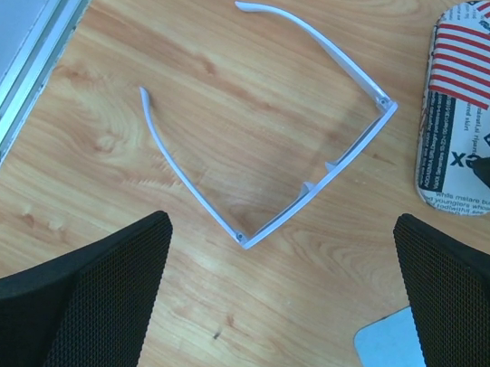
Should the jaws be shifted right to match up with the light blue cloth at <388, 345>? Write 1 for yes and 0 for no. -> 1
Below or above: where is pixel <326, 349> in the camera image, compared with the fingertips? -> Pixel <326, 349> appears below the fingertips in the camera image.
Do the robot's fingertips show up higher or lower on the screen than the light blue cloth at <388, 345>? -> In the photo, the robot's fingertips appear higher than the light blue cloth at <388, 345>.
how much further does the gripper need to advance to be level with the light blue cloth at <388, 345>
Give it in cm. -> Around 0.8 cm to go.
